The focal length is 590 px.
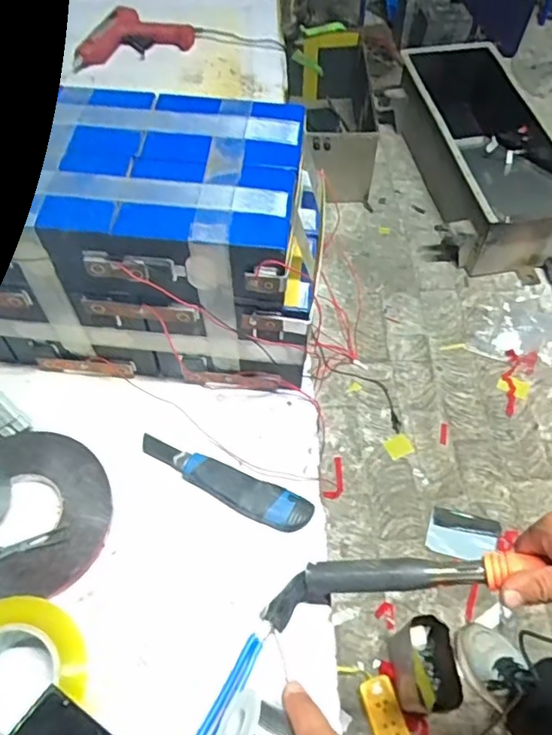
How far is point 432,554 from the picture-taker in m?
1.292

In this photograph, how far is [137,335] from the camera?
0.610m

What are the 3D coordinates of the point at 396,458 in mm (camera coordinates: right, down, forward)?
(291, 220, 1410)

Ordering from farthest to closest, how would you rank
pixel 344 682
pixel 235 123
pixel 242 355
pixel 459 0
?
pixel 459 0, pixel 344 682, pixel 242 355, pixel 235 123

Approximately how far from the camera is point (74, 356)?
658mm

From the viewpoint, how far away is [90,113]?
569 millimetres

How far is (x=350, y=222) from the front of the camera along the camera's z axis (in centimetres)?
184.5

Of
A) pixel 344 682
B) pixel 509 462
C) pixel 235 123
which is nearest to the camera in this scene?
pixel 235 123

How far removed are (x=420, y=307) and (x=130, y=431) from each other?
120.3 cm

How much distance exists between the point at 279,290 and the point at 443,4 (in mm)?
2379

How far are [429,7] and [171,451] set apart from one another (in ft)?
7.821

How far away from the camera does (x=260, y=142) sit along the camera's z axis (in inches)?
21.53

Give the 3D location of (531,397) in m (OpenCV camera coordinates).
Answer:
(0.654, 0.078, 1.489)

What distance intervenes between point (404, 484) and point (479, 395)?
1.056 feet

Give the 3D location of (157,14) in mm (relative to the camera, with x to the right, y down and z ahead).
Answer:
(-231, -690, 1141)

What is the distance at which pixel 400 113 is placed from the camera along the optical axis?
202.1cm

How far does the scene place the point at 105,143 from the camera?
54.6cm

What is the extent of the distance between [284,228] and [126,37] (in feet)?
2.552

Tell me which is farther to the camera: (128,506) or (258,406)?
(258,406)

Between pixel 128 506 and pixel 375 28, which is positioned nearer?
pixel 128 506

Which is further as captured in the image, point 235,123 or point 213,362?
point 213,362

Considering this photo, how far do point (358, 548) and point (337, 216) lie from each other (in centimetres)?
103.0

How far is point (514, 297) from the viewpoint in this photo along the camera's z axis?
161.4cm
